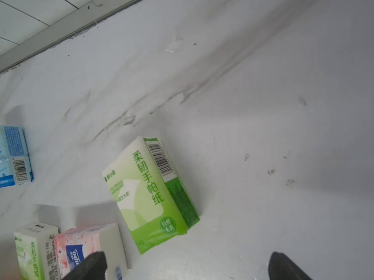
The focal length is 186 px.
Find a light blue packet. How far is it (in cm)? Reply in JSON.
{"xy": [7, 156], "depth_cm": 23.2}
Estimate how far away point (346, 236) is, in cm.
11.2
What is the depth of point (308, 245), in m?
0.12
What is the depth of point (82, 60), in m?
0.20
